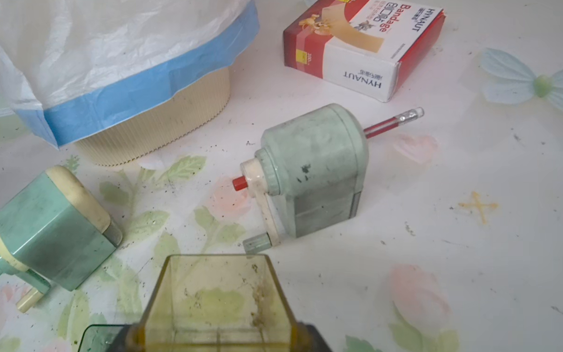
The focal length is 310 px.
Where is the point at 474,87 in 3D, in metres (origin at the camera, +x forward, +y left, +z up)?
(0.356, -0.186, 0.083)

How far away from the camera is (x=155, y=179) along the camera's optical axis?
0.31 metres

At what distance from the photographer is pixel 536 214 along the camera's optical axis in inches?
10.96

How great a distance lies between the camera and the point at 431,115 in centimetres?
33.8

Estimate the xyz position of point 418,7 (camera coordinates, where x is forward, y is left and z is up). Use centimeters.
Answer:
(36.4, -14.1, 16.9)

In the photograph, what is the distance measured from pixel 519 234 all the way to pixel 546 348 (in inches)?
2.80

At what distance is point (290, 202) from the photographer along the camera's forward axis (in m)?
0.22

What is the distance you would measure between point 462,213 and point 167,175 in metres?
0.26

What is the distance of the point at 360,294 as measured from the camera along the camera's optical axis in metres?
0.24

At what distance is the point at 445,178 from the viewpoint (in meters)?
0.30

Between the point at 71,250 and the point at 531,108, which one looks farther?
the point at 531,108

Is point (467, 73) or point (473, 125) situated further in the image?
point (467, 73)

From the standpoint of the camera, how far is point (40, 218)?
0.19m

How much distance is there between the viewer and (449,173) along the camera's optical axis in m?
0.30

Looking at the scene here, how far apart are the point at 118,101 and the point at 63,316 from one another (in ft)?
0.57

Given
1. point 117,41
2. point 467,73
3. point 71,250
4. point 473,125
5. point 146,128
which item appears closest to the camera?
point 117,41

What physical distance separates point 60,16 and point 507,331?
332 mm
